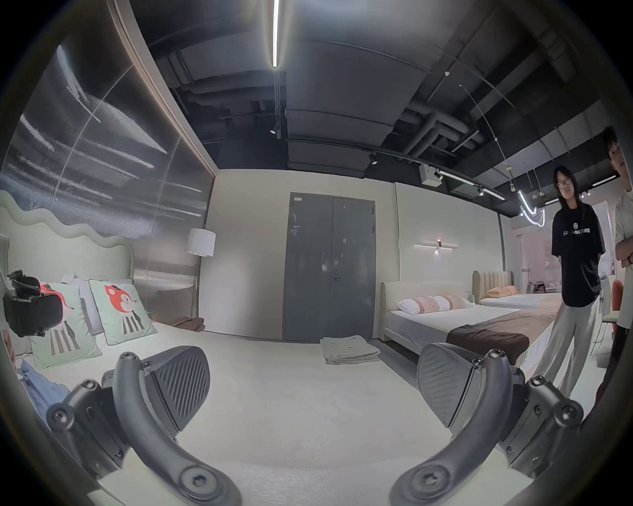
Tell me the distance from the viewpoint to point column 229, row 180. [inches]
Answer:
113.7
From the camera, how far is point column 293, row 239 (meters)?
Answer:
2.870
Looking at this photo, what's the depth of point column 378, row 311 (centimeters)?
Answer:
285.7
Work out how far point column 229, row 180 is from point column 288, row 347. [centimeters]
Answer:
288.4
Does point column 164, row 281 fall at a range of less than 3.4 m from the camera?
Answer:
yes
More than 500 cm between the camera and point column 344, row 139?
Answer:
no
